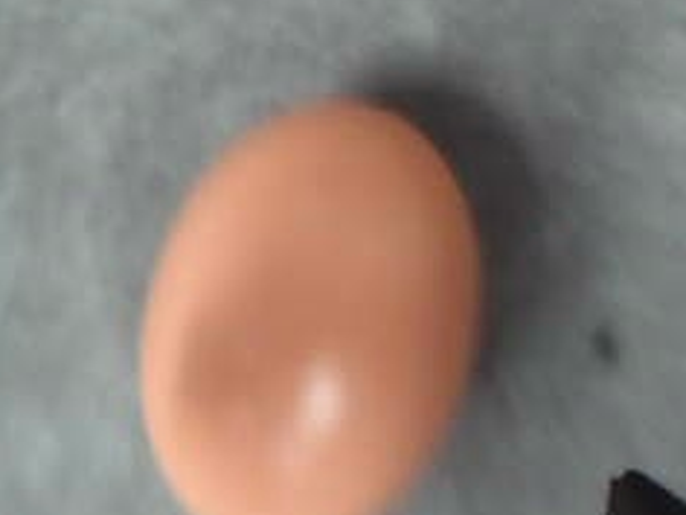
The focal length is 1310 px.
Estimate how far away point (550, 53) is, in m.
0.194
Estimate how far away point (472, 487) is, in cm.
18.7
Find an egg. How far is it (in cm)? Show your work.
Pixel: (309, 341)
Edge pixels: (152, 281), (466, 375)
Apparent span = sqrt((466 - 152)^2 + (375 - 281)^2) = 328 px
Actual span: about 4.4 cm
Depth = focal length * actual span / apparent span = 1310 * 4.4 / 328 = 17.6 cm
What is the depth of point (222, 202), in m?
0.172
